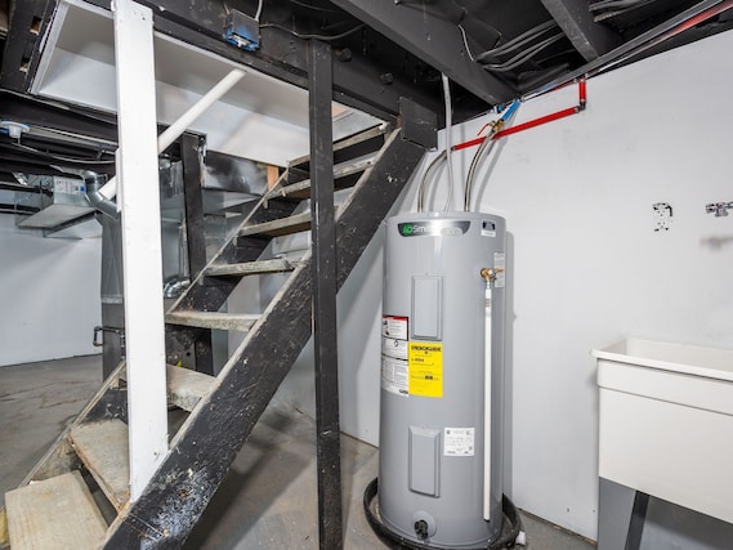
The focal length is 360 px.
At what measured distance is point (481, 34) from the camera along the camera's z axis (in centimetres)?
151

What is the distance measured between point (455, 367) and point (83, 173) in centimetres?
292

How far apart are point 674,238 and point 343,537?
1665 millimetres

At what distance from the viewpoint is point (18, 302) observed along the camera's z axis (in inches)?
186

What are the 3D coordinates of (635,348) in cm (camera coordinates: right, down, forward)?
(98, 27, 135)

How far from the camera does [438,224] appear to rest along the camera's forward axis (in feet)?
4.48

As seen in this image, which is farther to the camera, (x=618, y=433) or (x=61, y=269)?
(x=61, y=269)

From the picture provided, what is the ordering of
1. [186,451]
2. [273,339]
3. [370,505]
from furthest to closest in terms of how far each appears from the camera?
[370,505] → [273,339] → [186,451]

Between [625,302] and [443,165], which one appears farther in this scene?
[443,165]

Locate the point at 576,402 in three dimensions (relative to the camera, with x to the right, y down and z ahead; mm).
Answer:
(856, 523, 1512)

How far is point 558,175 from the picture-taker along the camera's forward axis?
155cm

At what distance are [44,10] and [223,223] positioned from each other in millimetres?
1910

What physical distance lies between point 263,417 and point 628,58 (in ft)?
9.85

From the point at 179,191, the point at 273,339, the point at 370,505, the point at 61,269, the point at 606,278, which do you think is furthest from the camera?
the point at 61,269

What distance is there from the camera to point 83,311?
17.2 feet

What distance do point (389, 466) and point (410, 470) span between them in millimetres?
107

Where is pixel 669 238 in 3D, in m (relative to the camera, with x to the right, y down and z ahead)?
(1.05, -0.13, 1.30)

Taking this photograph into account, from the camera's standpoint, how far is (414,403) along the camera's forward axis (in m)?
1.41

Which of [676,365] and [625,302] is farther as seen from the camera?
[625,302]

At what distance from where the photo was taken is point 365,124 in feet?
7.88

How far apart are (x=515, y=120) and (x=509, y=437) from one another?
57.8 inches

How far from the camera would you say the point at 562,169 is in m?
1.54

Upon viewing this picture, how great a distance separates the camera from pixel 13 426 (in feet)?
8.78
